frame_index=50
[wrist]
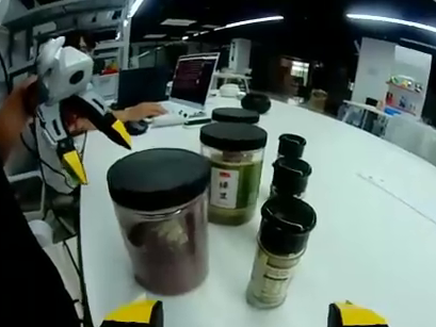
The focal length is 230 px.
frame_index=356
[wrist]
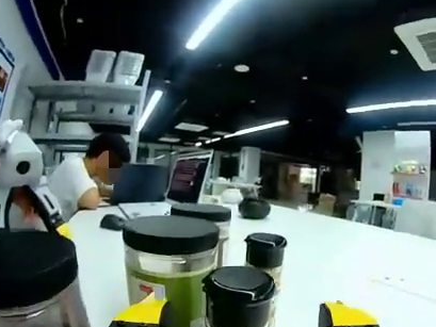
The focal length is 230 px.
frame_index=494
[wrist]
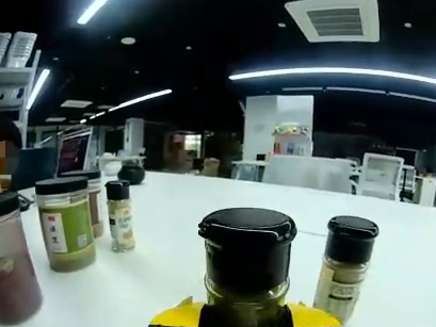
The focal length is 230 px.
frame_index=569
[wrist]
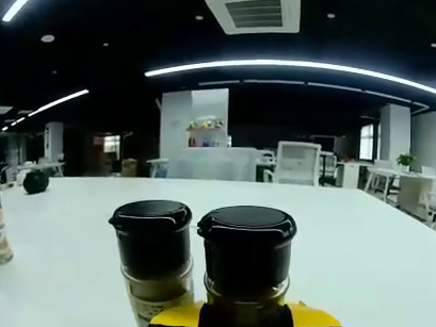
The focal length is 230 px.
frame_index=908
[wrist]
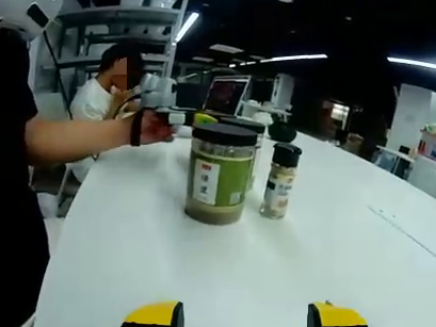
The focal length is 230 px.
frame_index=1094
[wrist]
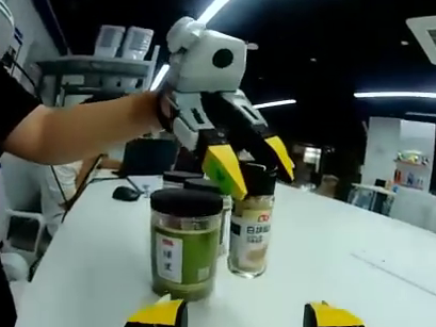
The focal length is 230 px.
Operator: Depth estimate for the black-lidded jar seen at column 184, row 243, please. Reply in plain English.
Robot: 0.217 m from the camera.
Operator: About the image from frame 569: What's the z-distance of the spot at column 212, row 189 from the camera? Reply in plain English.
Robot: I'd estimate 0.780 m.
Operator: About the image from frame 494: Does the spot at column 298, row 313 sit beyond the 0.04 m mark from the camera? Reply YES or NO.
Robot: YES
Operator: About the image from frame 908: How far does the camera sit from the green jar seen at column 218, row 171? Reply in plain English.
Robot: Around 0.264 m.
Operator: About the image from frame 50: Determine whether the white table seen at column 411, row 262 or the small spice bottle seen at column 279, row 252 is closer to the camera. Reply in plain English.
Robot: The small spice bottle.
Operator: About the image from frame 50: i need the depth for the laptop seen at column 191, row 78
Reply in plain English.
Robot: Estimated at 0.952 m.
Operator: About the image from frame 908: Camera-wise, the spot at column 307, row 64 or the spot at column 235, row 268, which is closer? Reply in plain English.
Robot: The spot at column 235, row 268, I think.
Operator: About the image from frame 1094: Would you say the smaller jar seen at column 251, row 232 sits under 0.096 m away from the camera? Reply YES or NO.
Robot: NO
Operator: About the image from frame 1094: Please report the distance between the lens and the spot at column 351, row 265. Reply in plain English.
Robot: 0.334 m.
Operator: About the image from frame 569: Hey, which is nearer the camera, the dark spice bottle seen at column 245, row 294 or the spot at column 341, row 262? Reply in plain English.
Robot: The dark spice bottle seen at column 245, row 294 is the nearer one.
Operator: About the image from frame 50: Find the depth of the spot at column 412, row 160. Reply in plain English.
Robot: It's about 0.646 m away.
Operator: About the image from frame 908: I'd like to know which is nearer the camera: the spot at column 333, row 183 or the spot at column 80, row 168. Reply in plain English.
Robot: The spot at column 333, row 183 is closer to the camera.
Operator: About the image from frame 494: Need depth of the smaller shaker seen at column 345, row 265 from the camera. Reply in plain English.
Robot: About 0.127 m.
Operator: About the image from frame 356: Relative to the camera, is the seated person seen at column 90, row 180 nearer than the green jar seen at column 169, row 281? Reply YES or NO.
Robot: NO
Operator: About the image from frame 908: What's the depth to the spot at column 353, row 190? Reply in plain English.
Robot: About 0.508 m from the camera.
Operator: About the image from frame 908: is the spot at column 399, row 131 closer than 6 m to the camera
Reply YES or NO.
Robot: YES
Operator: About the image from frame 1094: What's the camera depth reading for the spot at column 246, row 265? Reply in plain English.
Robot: Maybe 0.189 m.
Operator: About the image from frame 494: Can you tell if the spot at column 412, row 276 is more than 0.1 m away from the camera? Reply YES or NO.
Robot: YES
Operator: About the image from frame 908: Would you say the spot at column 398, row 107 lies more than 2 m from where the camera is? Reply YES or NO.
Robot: YES
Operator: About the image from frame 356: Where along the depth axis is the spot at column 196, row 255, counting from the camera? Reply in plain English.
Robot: The camera is 0.155 m from the spot at column 196, row 255.
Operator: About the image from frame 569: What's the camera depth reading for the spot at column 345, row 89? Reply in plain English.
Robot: The camera is 4.751 m from the spot at column 345, row 89.
